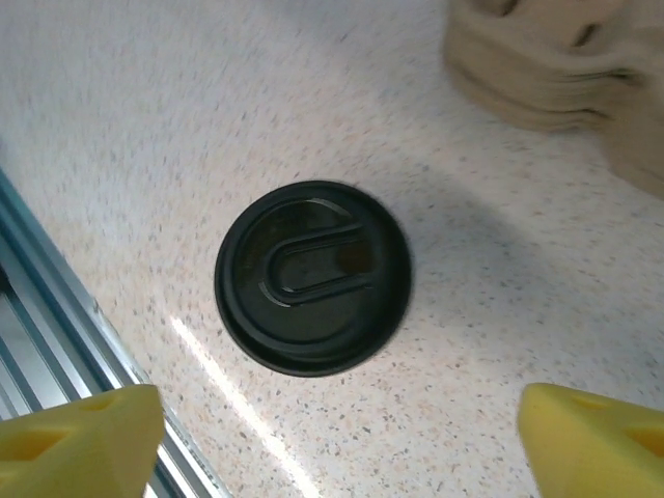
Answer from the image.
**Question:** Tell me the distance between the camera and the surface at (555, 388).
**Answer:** 0.084 metres.

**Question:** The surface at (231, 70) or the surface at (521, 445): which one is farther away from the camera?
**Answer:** The surface at (231, 70).

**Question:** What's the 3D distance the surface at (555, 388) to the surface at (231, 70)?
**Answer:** 0.350 metres.

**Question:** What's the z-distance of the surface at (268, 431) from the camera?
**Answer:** 0.275 metres.

